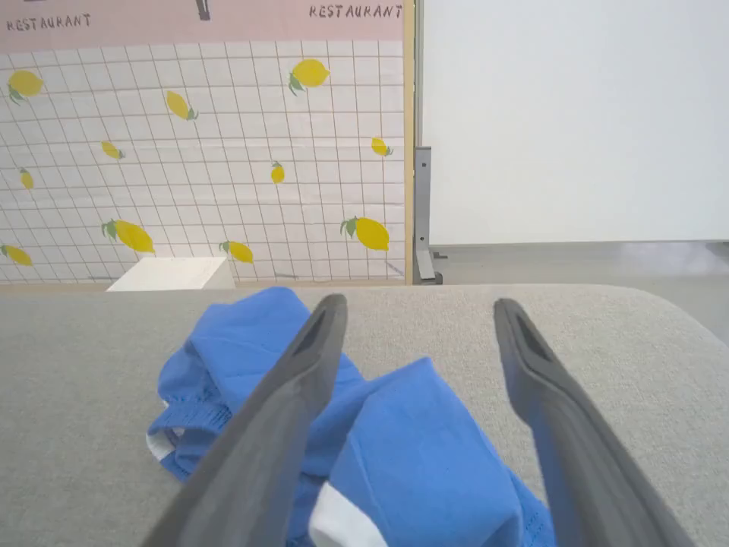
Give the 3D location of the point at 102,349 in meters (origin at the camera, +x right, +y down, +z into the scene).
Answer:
(-0.246, 0.071, 0.377)

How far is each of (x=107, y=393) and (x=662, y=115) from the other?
1210mm

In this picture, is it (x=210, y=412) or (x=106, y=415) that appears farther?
(x=106, y=415)

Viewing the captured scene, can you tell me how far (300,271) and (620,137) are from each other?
0.91 m

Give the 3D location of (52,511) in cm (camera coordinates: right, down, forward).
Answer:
(-19.3, 14.8, 24.4)

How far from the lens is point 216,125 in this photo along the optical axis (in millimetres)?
831

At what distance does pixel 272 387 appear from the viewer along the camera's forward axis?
0.259 feet

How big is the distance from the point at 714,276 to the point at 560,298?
0.95 meters

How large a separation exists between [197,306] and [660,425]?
1.478 ft

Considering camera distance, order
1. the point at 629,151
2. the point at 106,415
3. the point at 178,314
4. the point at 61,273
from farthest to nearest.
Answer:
1. the point at 61,273
2. the point at 629,151
3. the point at 178,314
4. the point at 106,415

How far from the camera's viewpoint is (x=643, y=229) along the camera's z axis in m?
1.02

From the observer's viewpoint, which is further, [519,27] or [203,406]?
[519,27]

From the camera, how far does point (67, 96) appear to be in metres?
0.82

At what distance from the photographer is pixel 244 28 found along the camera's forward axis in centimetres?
73.1

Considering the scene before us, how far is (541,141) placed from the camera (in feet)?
3.04

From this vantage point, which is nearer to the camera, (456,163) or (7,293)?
(456,163)

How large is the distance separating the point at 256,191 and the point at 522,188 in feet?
2.27

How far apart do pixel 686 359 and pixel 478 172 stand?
75.5 cm

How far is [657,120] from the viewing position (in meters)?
0.87

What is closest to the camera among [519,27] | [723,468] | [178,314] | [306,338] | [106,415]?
[306,338]

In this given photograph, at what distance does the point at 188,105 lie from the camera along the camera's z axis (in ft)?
2.67

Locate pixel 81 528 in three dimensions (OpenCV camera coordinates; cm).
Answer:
(-16.8, 15.2, 23.4)

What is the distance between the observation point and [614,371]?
30.6 cm
